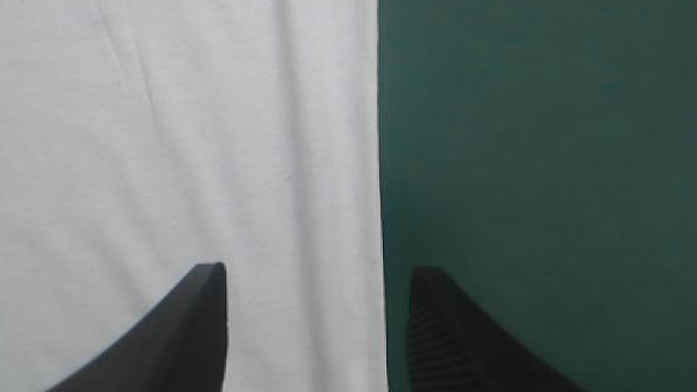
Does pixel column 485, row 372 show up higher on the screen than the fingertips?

no

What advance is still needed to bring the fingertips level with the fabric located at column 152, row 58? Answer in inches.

about 8.9 inches

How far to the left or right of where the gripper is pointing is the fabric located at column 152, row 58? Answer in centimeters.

left: 9.0 centimeters

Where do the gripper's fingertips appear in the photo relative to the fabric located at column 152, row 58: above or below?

below

